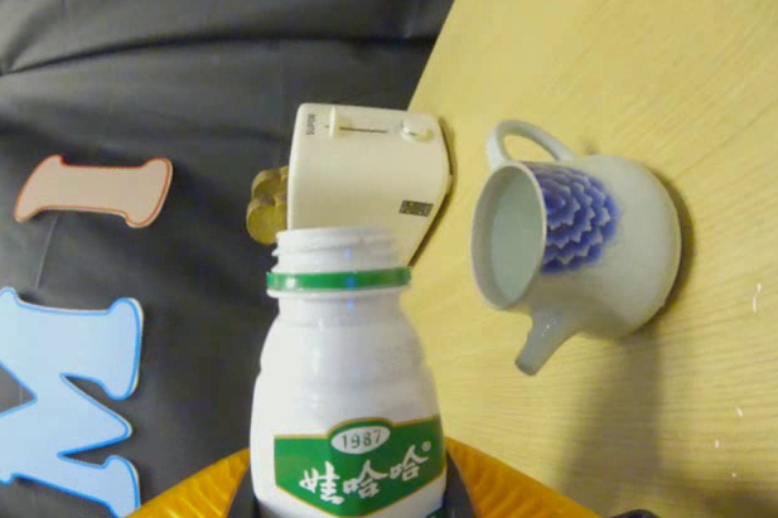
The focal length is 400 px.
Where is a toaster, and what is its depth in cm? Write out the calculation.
Position in the image: (366, 172)
Edges: (288, 168), (447, 195)
Size in the image = √((447 - 288)² + (195 - 168)²) = 161 px
True size ≈ 14.0 cm
Depth = focal length · true size / size in the image = 400 · 14.0 / 161 = 34.8 cm
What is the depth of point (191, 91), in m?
0.549
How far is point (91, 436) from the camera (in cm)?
41.0
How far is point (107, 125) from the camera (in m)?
0.619
